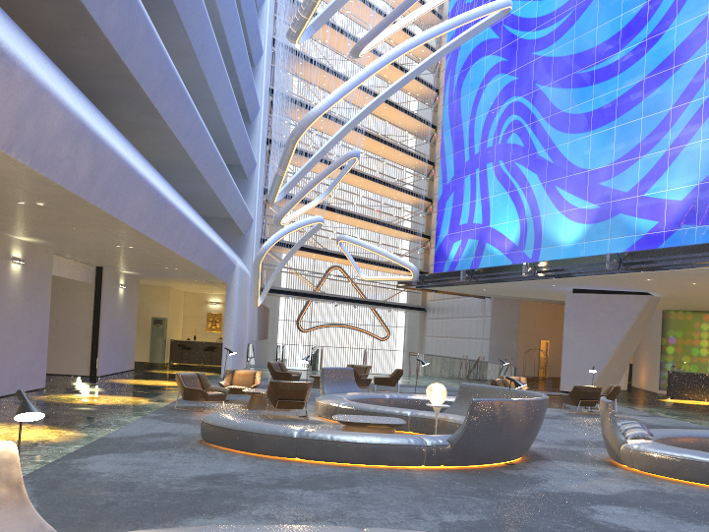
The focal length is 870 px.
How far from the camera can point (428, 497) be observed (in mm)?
9555

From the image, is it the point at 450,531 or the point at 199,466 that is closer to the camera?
the point at 450,531

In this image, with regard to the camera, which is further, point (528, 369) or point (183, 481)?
point (528, 369)

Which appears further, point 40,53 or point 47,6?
point 47,6

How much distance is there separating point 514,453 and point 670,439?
3646 millimetres

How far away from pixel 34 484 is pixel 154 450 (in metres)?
2.96

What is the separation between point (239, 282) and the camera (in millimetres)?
34074

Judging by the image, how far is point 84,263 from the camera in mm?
26196

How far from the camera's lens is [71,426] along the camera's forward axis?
46.5ft

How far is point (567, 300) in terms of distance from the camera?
34850mm

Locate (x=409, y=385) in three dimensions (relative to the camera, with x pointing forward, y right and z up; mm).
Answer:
(31974, 2035, -4434)

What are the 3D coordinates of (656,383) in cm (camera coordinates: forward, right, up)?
(3834, 1337, -519)

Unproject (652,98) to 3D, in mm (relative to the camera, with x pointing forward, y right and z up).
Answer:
(28363, 9531, 5322)

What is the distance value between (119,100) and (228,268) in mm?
11964

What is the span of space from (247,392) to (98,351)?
983cm

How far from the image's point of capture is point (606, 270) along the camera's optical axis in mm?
27145

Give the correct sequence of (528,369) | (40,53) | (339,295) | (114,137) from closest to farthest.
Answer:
(40,53) < (114,137) < (528,369) < (339,295)

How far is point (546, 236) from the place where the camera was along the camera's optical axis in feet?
110

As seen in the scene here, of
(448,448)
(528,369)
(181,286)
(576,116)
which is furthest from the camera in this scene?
(528,369)

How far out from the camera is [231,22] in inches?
1121

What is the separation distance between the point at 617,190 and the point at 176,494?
23.8 m

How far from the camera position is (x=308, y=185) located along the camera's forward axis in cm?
3116

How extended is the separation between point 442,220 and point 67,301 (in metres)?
20.5
